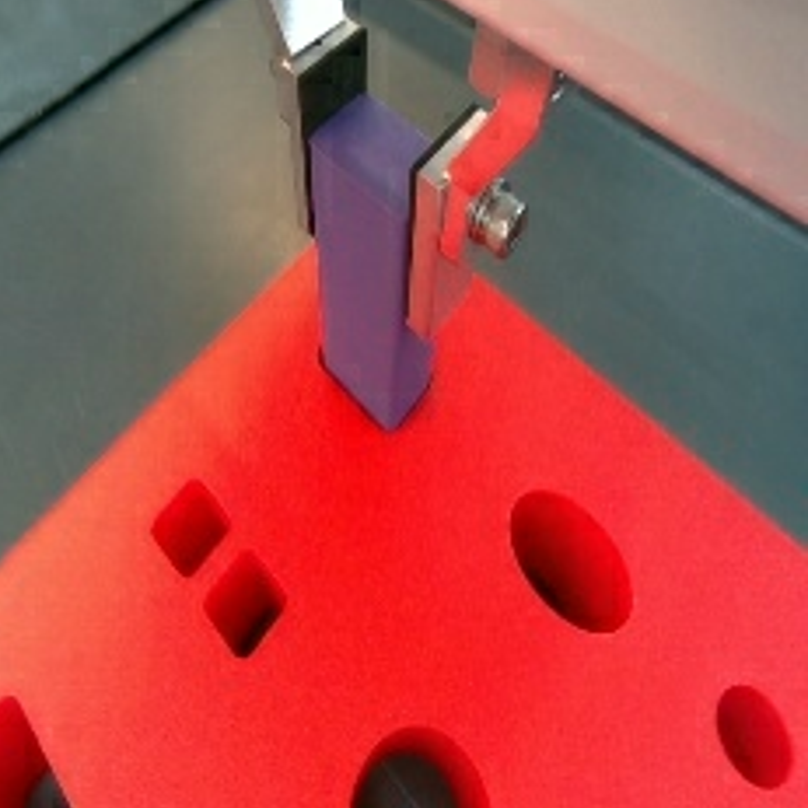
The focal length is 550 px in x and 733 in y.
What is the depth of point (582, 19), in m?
0.069
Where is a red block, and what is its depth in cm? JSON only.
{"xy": [194, 669], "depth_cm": 14.4}
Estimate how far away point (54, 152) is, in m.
0.306
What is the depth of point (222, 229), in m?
0.279
